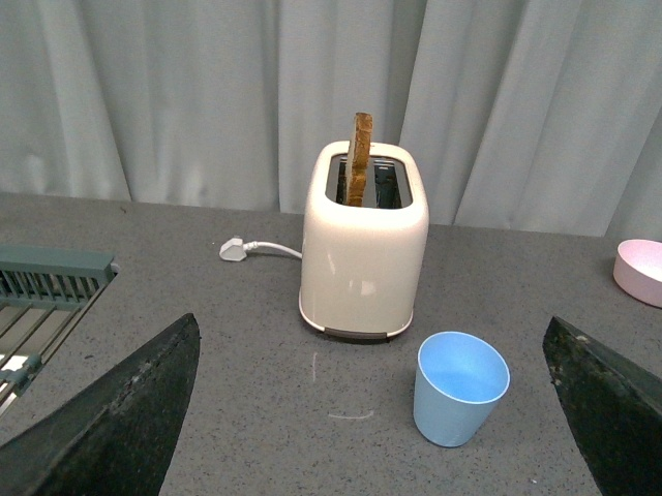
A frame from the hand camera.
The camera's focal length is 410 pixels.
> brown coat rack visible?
no
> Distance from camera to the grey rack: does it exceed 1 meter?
no
